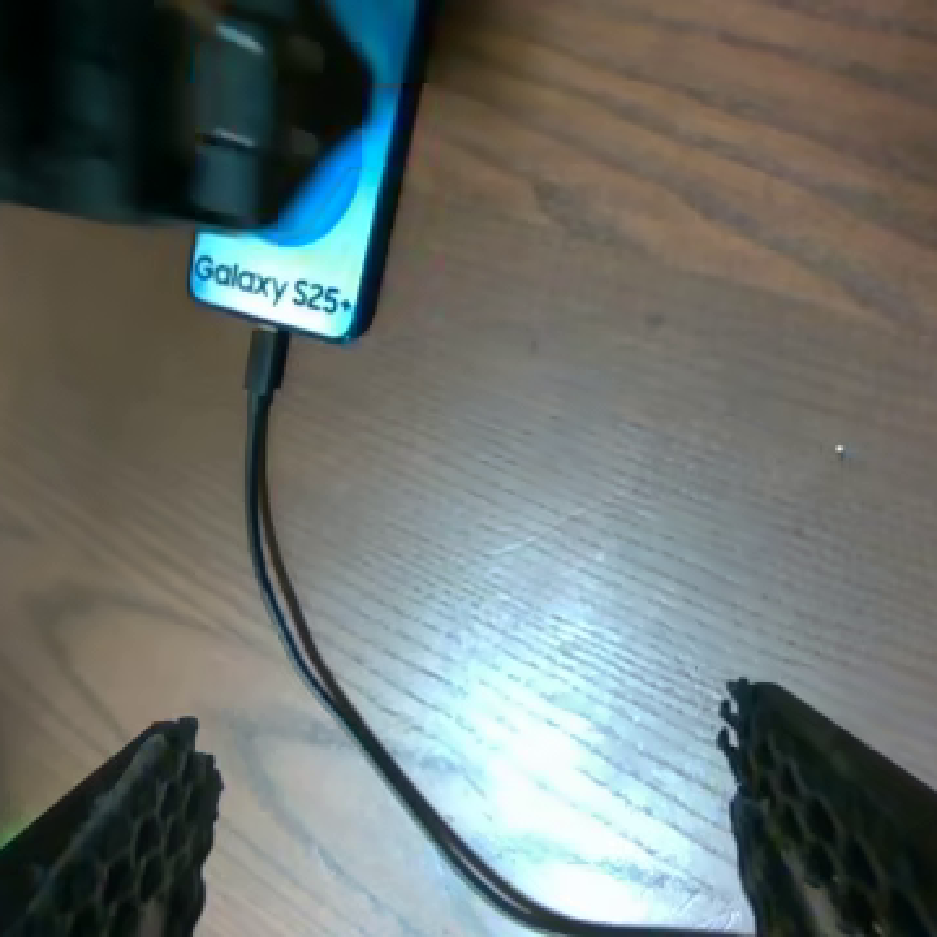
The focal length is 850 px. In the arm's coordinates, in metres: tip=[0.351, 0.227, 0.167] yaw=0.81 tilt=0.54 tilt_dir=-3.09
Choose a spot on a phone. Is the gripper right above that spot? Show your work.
Phone: pixel (292, 274)
Going straight down, the gripper lands at: (673, 547)
Error right in the image ~ -0.124 m
Error up in the image ~ 0.087 m
Image right, in the arm's axes = (cos(yaw), sin(yaw)) = (cos(0.81), sin(0.81)) = (0.689, 0.724)
Image up, in the arm's axes = (-sin(yaw), cos(yaw)) = (-0.724, 0.689)
Move = error right * image right + error up * image up = -0.124 * (0.689, 0.724) + 0.087 * (-0.724, 0.689) = (-0.148, -0.030) m
Goal = tip + move = (0.351, 0.227) + (-0.148, -0.030) = (0.203, 0.197) m
Distance to move = sqrt((-0.148)**2 + (-0.030)**2) = 0.151 m
Lined up (within 0.02 m)? 0.151 >= 0.02, so no
